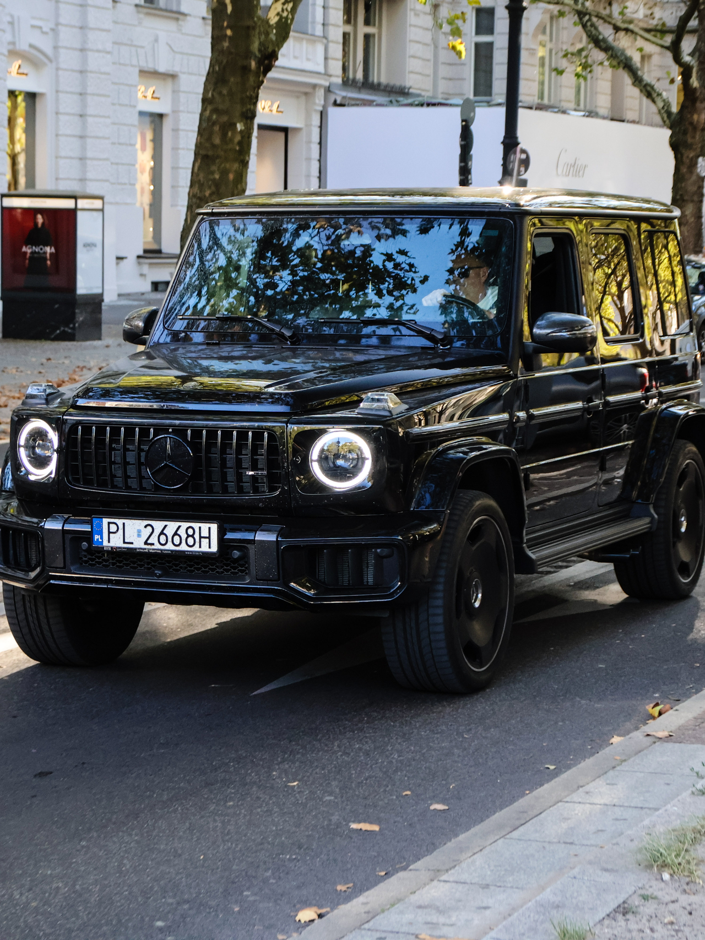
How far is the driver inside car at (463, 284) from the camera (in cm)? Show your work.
Endpoints: (422, 298), (495, 313)
Actual span ≈ 29.8 cm
Apparent span = √((495 − 422)² + (313 − 298)²) = 75 px
Focal length ≈ 1740 px
Depth = focal length × actual span ÷ apparent span = 1740 × 29.8 ÷ 75 = 691.4 cm
